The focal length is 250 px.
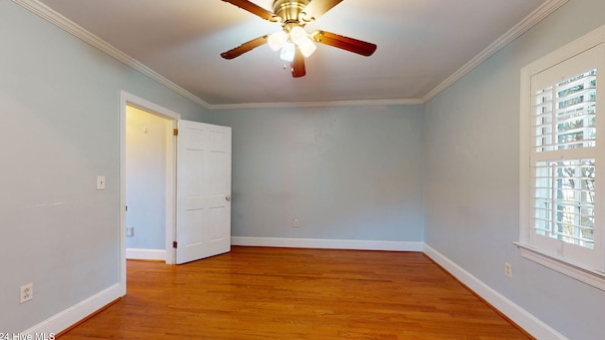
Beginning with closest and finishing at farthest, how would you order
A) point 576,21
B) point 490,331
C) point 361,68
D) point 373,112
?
point 576,21 < point 490,331 < point 361,68 < point 373,112

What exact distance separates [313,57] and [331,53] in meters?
0.19

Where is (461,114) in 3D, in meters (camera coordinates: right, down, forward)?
(1.81, -0.64, 2.89)

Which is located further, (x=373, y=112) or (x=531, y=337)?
(x=373, y=112)

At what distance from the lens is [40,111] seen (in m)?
1.73

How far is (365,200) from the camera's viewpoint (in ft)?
13.2

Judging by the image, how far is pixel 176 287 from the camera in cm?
262

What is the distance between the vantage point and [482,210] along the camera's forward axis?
2.50m

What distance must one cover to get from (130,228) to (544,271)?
176 inches

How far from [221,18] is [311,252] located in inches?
127

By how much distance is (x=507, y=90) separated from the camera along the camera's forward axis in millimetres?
2173

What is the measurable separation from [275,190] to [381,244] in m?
1.93

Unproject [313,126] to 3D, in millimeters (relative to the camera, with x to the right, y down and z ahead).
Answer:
(180, -717, 4090)

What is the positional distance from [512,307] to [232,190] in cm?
373

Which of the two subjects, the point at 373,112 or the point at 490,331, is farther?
the point at 373,112

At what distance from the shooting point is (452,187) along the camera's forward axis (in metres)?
3.07

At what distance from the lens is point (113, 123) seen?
232 cm

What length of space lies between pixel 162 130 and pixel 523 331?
4303 millimetres

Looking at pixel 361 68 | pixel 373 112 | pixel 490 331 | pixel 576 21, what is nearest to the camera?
pixel 576 21

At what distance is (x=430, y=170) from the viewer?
3.69m

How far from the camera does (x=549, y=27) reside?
5.85ft

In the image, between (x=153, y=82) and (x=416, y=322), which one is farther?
(x=153, y=82)

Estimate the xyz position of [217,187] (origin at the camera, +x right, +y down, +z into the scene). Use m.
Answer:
(-1.30, 0.28, 3.74)
